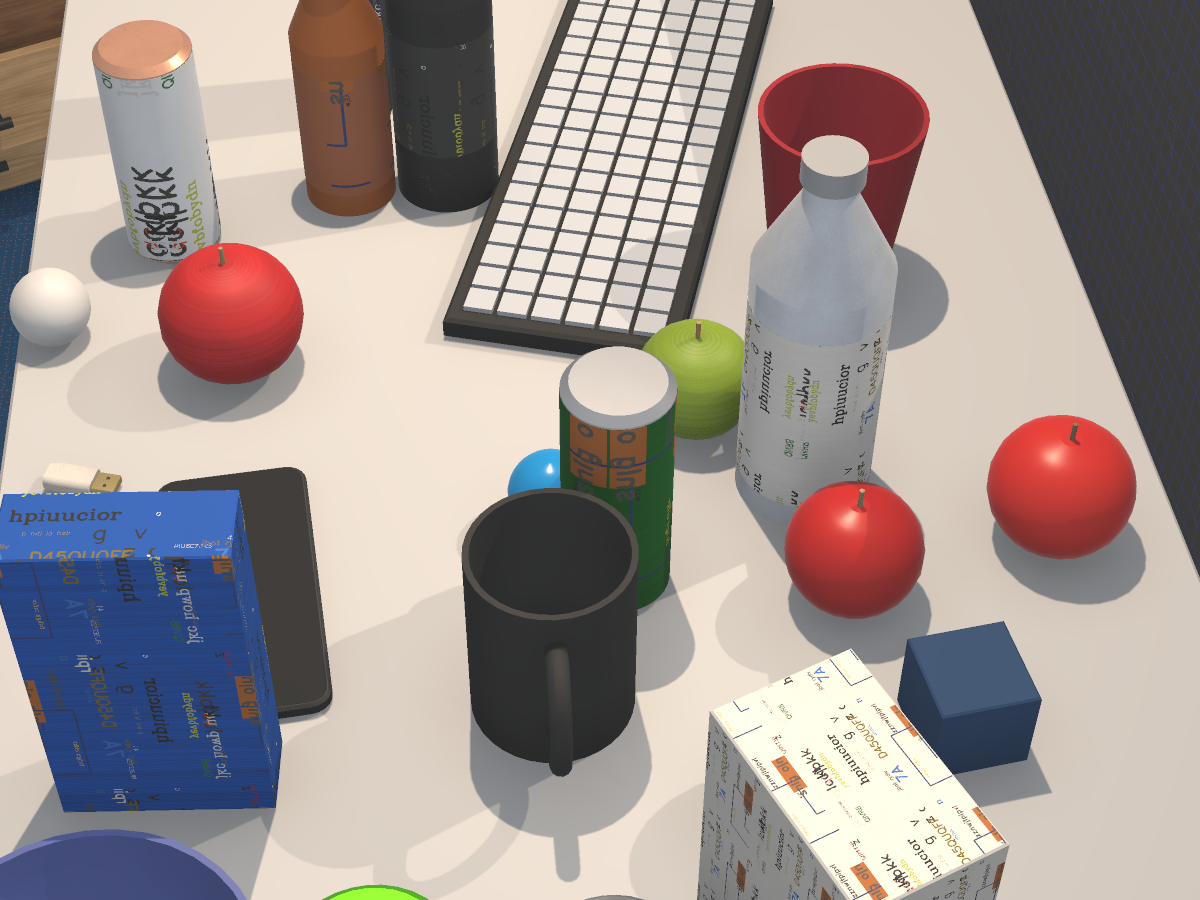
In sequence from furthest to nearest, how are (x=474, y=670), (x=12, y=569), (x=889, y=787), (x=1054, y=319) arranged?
(x=1054, y=319) → (x=474, y=670) → (x=12, y=569) → (x=889, y=787)

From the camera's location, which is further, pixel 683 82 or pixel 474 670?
pixel 683 82

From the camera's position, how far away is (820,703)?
75.3cm

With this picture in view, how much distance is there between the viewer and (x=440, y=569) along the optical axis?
1.037 meters

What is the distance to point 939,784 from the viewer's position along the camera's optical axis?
2.391 ft

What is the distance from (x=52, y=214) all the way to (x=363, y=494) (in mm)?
301

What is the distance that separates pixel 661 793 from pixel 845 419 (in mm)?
202

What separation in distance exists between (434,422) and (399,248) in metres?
0.145

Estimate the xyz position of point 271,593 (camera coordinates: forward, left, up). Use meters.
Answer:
(1.015, 0.159, -0.069)

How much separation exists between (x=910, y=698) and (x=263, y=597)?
1.023 ft

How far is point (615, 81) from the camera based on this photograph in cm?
129.6

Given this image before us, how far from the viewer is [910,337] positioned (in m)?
1.158

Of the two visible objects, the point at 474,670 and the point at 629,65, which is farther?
the point at 629,65

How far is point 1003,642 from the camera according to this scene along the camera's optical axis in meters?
0.946

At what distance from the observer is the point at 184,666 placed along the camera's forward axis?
0.863 m

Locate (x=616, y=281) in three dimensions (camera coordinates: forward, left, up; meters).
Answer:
(1.164, -0.009, 0.094)

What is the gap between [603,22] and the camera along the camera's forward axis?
134.3 cm
